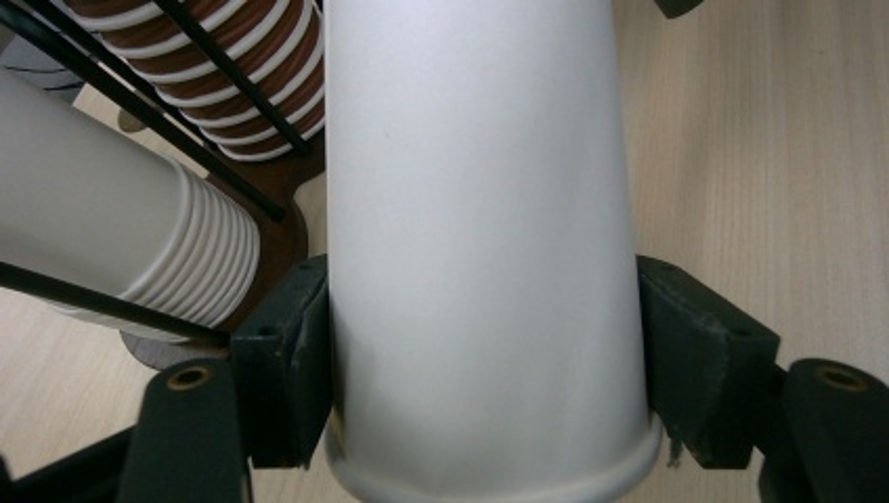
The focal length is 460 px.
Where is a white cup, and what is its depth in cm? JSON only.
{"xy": [476, 242], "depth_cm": 6.3}
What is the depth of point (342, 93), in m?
0.072
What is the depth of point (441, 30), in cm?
6.2
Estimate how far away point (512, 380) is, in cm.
6.2
